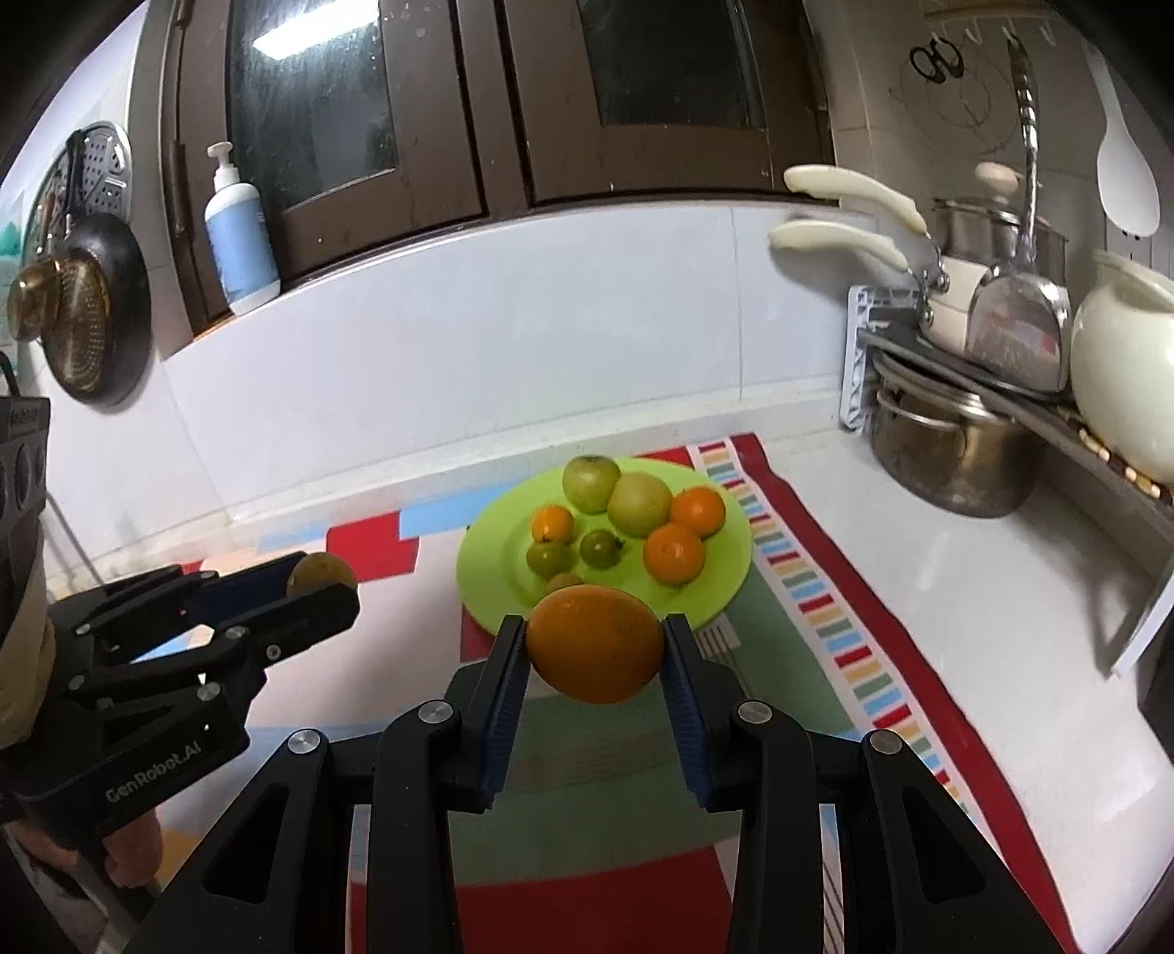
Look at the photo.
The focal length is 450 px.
Question: Write the position of the soap bottle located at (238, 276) relative to the camera as x, y, z, in cm, using the axes x right, y down, z forward.
Answer: -33.0, -21.2, 28.2

